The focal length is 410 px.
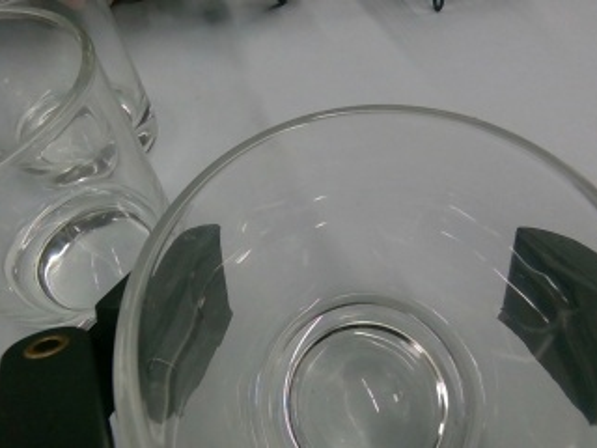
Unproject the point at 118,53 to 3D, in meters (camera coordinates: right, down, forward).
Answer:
(-0.095, -0.090, 0.222)

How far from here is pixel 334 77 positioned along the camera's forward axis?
22.3cm

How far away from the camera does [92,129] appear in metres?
0.200

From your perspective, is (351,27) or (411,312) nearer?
(411,312)

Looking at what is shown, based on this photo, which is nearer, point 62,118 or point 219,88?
point 62,118

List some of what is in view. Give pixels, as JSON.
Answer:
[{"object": "clear round drinking glass", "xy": [405, 280]}]

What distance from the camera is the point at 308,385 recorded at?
0.395ft

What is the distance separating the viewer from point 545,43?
221 mm

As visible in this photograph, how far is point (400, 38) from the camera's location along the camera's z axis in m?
0.237

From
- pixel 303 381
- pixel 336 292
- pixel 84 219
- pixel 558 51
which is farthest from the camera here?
pixel 558 51

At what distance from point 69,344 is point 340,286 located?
97 mm

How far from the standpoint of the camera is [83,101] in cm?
20.1

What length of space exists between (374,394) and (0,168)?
17.4 cm

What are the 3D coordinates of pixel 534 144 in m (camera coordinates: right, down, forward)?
(0.110, -0.037, 0.180)

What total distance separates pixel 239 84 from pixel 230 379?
0.165 meters

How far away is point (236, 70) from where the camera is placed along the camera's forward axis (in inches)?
9.28

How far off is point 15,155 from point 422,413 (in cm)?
18.9

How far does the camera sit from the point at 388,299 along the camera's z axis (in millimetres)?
142
